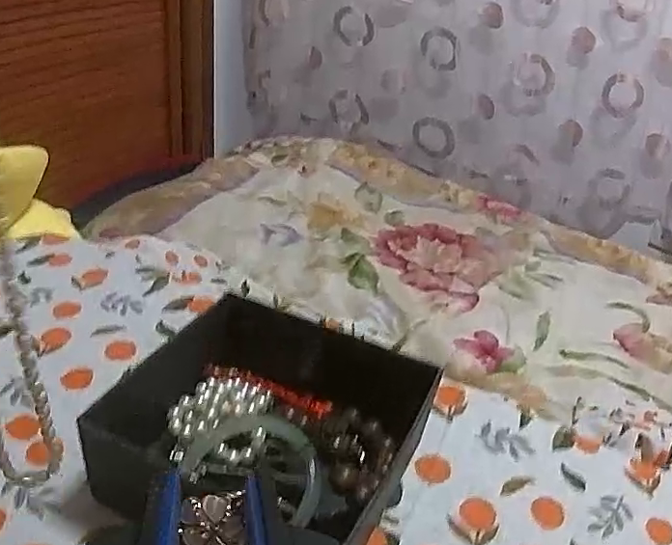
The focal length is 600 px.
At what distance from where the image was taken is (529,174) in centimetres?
202.7

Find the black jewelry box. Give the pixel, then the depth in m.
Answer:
(115, 460), 0.230 m

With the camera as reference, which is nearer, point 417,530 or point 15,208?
point 417,530

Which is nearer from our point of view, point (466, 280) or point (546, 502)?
point (546, 502)

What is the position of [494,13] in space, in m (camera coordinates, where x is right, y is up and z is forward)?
(0.568, 0.874, 1.835)

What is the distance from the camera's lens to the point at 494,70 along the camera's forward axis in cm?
192.1

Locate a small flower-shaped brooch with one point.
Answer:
(213,530)

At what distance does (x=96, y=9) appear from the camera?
3.334 feet

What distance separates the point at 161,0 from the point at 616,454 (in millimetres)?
1240

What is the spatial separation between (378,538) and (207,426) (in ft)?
0.33

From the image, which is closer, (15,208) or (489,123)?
(15,208)

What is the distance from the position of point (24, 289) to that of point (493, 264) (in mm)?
930

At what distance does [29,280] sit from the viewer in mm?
424

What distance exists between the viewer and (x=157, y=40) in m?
1.22

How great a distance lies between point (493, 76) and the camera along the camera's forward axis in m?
1.93

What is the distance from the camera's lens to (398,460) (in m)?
0.24

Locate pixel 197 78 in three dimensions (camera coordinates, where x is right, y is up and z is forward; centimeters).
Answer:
(-34.4, 51.7, 147.9)

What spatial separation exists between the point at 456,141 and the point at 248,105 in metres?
0.85

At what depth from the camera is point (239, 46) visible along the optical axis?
7.426 ft
